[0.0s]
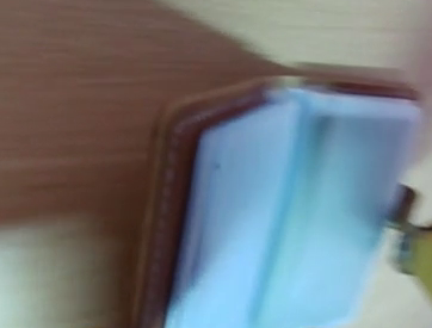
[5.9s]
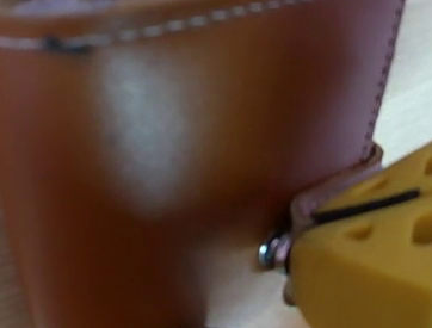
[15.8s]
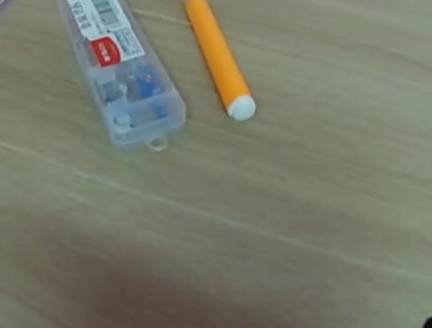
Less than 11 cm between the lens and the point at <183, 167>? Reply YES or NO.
NO
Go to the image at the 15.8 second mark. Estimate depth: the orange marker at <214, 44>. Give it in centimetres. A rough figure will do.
Approx. 29 cm
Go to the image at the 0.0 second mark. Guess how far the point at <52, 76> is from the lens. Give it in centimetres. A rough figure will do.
Approx. 10 cm
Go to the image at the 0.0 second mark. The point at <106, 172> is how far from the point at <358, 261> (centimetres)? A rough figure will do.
Approx. 12 cm
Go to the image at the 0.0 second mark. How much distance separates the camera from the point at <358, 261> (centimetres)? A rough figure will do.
Approx. 20 cm
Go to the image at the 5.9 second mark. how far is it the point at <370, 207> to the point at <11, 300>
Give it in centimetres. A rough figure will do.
Approx. 6 cm
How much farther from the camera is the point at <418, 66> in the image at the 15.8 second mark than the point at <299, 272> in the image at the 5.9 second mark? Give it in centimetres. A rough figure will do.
22 cm
